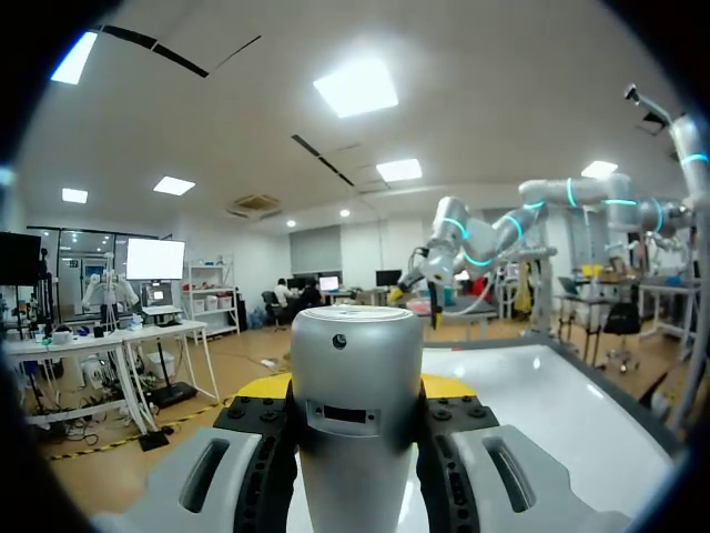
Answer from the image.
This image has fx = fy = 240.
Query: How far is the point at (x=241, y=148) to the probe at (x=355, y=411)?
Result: Just about 3.01 m.
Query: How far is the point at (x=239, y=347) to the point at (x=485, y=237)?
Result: Just about 3.92 m.
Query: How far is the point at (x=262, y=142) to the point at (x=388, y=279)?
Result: Just about 3.37 m.
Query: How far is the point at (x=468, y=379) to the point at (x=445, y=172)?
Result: Just about 3.55 m.
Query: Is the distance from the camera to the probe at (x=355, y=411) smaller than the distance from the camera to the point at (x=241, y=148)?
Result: Yes.
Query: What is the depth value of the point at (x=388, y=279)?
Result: Maybe 4.65 m.
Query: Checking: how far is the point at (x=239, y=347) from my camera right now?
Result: 3.43 m.
